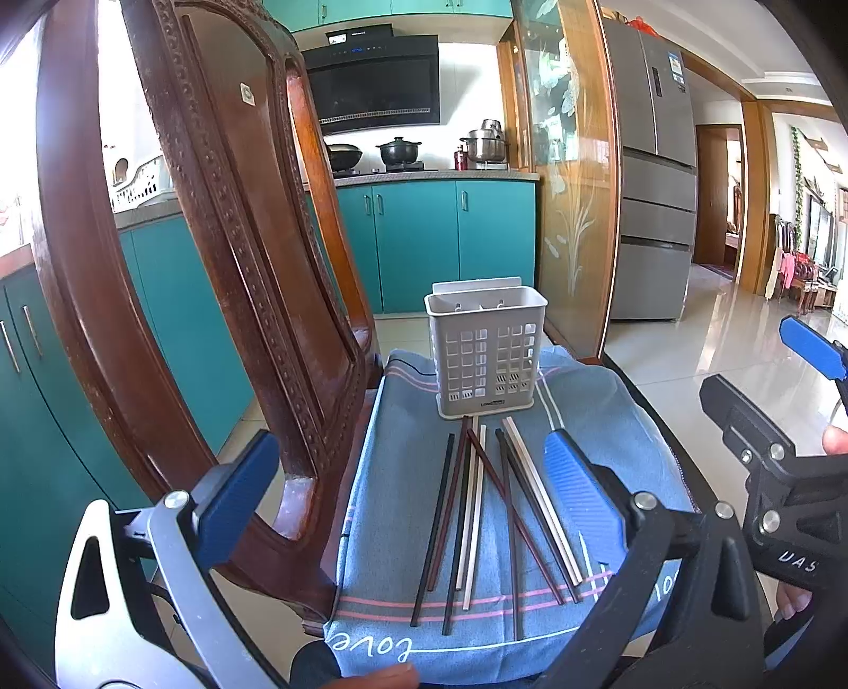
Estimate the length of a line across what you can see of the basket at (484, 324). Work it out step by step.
Actual span ~ 14.3 cm
Edge pixels: (433, 352), (540, 339)
Apparent span = sqrt((540 - 433)**2 + (352 - 339)**2) = 108 px
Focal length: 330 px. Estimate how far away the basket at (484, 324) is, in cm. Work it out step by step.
Depth = focal length * actual span / apparent span = 330 * 14.3 / 108 = 43.7 cm
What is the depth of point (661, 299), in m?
1.55
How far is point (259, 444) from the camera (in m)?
0.10
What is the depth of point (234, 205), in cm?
21.3
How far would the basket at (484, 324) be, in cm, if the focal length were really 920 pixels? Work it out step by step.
Depth = focal length * actual span / apparent span = 920 * 14.3 / 108 = 121.8 cm
